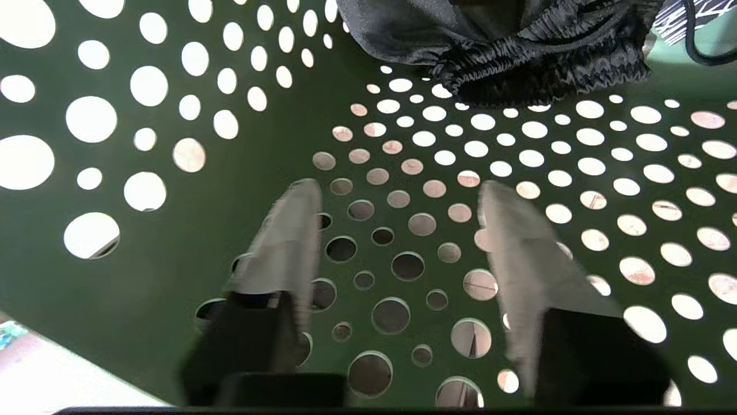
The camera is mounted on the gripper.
(1) What's the camera depth reading for point [67, 320] (mm)? Just the number.
Solution: 153
(2) What's the camera depth reading for point [281, 177] (mm)? Just the number.
Solution: 239
(3) What's the camera depth reading for point [20, 124] (mm)? Just the number.
Solution: 136
(4) What's the camera depth reading for point [444, 98] (mm)? Just the number.
Solution: 293
(5) What's the camera depth reading for point [340, 360] (mm)? Just the number.
Solution: 171
(6) What's the camera depth reading for point [534, 25] (mm)? Just the number.
Solution: 250
(7) What distance separates point [475, 244] from the camera (mm)? Just the number.
Solution: 206
